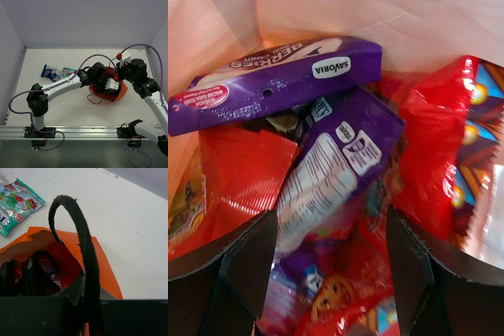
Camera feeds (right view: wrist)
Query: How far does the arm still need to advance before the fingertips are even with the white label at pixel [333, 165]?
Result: 1.1 in
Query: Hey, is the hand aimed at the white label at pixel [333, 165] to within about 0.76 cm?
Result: no
